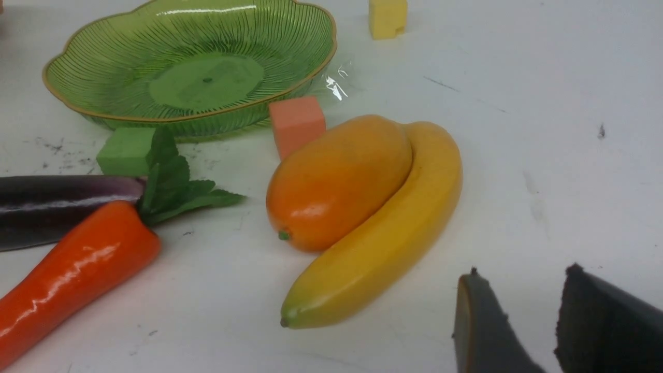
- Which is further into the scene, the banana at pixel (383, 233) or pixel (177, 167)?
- Pixel (177, 167).
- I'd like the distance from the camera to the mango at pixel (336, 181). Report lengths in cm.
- 25.0 centimeters.
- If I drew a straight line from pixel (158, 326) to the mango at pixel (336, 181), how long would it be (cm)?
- 12.1 centimeters.
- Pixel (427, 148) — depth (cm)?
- 29.0 centimeters.
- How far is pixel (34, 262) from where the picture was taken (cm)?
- 28.5 centimeters.
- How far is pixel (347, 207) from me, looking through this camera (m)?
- 0.250 meters.
